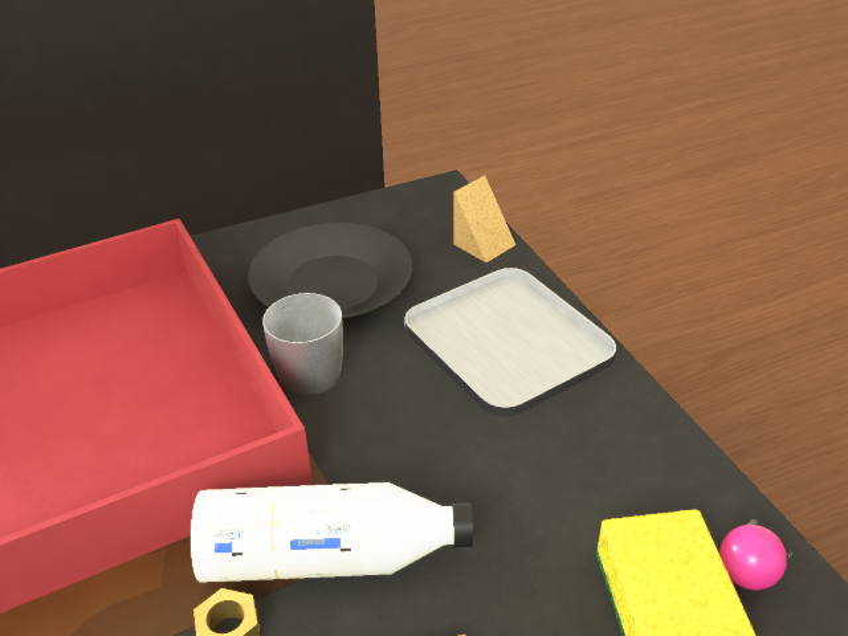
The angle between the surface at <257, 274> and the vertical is 61°.
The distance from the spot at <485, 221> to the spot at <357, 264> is 0.137 meters.
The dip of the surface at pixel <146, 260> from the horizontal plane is 90°.
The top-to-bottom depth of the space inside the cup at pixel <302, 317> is 0.056 meters.
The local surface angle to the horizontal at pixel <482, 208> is 54°.
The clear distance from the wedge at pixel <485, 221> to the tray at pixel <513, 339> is 0.029 meters.
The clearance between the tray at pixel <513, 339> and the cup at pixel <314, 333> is 0.069 meters.
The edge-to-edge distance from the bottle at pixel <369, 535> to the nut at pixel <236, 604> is 0.006 meters.
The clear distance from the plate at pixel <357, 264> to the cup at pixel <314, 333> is 0.018 meters.
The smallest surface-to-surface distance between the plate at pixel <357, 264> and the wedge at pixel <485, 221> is 0.059 meters.
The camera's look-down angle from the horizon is 39°.
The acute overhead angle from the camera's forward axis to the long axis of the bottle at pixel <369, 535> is 89°.
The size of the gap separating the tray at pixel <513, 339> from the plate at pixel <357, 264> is 0.017 meters.
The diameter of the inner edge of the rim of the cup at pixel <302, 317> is 0.063 meters.
